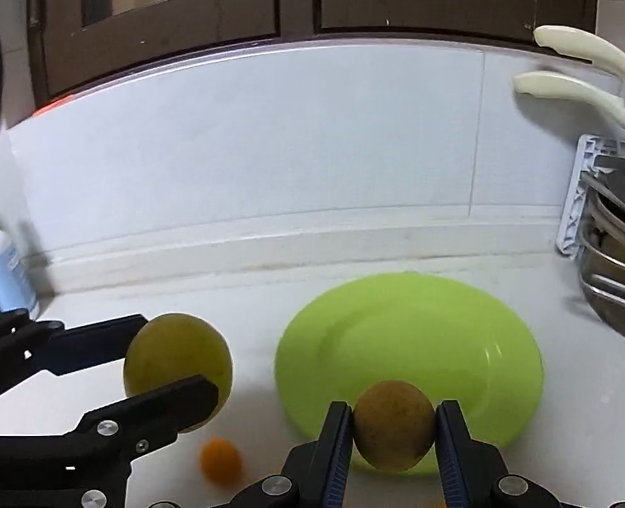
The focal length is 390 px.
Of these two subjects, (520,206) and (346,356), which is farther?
(520,206)

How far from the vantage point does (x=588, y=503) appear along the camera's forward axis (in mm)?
172

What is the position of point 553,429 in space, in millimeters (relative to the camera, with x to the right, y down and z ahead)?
(181, 132, 231)

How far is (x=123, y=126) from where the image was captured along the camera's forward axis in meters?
0.396

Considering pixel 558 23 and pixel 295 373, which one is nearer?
pixel 295 373

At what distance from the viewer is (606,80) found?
1.100ft

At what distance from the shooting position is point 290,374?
0.301 metres

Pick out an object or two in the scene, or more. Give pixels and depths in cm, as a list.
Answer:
- small brownish fruit (394, 426): 10.1 cm

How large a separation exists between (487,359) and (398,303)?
10.6 cm

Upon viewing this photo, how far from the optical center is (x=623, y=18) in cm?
29.6

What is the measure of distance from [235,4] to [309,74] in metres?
0.147

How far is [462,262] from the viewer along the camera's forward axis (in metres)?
0.443

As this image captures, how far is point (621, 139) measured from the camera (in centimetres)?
33.8

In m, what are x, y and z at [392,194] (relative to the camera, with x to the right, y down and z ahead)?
(0.089, -0.069, 0.436)

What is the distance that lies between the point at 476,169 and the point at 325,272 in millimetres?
213

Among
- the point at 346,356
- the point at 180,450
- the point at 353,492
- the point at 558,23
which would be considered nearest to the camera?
the point at 353,492

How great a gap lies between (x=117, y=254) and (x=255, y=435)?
0.324 metres

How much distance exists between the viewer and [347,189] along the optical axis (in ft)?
1.425
